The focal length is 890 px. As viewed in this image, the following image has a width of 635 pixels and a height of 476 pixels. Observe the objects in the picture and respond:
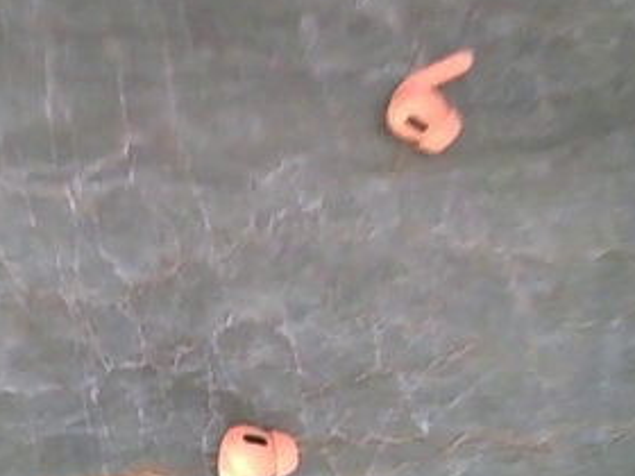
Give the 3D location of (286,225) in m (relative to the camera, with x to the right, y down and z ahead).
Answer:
(-0.010, -0.004, 0.260)

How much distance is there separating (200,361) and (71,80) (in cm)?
9.0

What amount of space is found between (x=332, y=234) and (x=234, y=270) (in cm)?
3.0

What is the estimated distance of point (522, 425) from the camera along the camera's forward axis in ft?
0.878

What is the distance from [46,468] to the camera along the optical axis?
0.794 feet

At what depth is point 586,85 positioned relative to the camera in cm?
28.0

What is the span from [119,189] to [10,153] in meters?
0.033

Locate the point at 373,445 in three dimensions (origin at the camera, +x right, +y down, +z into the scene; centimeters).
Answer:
(1.5, 6.0, 25.9)

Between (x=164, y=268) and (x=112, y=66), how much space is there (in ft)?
0.201

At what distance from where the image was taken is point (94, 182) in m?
0.251

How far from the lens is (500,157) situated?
0.273 m

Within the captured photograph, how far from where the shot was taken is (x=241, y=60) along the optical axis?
262mm

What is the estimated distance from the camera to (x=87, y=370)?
0.808ft

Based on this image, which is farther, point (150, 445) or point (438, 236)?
point (438, 236)

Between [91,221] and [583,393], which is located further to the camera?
[583,393]

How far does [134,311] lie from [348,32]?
104 millimetres

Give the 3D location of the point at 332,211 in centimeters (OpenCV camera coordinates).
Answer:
(0.3, -0.8, 26.3)

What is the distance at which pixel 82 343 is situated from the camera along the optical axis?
0.247 meters

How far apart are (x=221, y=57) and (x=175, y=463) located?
4.67 inches

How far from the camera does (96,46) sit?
0.255 meters
